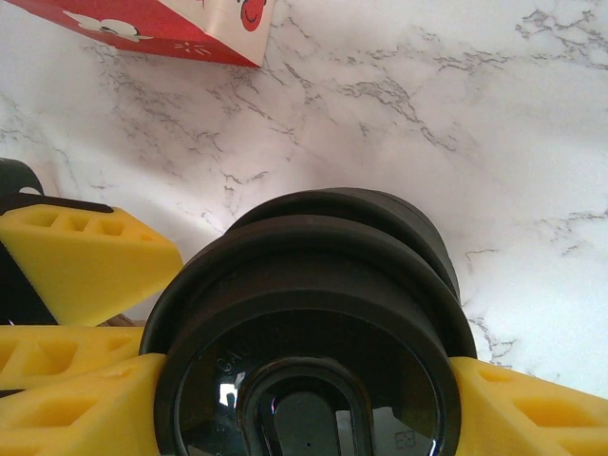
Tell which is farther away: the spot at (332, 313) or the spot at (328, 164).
spot at (328, 164)
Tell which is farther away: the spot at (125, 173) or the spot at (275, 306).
spot at (125, 173)
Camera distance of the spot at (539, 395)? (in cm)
7.0
